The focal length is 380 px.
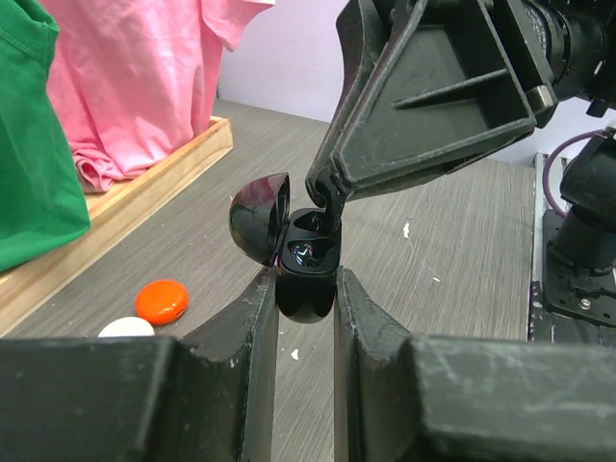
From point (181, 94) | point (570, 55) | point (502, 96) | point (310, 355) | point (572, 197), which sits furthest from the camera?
point (181, 94)

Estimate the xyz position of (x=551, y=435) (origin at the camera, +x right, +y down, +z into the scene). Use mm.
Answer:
(19, 16, 30)

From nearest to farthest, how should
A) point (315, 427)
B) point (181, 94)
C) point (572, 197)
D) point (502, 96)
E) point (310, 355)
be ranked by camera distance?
point (502, 96), point (315, 427), point (310, 355), point (572, 197), point (181, 94)

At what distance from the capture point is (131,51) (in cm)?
48.9

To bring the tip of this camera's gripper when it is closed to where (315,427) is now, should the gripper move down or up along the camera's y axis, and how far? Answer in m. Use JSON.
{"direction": "down", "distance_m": 0.134}

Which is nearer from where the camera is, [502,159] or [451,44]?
[451,44]

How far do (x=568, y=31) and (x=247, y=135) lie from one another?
58.7 centimetres

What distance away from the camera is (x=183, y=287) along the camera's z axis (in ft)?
1.253

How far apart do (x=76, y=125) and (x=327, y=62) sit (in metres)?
0.465

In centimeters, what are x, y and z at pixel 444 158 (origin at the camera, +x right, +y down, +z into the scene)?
(4.9, -2.7, 13.6)

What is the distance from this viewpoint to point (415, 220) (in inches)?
20.10

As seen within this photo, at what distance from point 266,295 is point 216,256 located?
0.345 m

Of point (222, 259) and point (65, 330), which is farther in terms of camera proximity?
point (222, 259)

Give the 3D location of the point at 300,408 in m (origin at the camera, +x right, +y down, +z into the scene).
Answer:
(-0.006, 0.142, 0.302)

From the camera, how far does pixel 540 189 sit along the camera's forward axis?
584 millimetres

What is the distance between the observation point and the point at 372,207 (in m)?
0.533

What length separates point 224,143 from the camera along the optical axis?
0.640m

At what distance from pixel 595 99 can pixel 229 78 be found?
77.7cm

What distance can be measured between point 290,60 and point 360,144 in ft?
2.412

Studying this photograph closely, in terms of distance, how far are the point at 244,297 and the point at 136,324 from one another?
280 millimetres

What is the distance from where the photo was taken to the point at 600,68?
0.719 feet

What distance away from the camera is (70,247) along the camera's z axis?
1.290ft

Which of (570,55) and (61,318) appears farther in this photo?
(61,318)

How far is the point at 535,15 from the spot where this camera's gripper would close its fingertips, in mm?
165

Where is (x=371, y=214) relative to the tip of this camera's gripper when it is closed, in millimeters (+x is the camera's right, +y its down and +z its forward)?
(89, -42, 371)

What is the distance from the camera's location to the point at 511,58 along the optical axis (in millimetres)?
155

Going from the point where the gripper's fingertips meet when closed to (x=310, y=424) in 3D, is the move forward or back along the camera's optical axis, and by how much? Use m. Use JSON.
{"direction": "forward", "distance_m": 0.143}
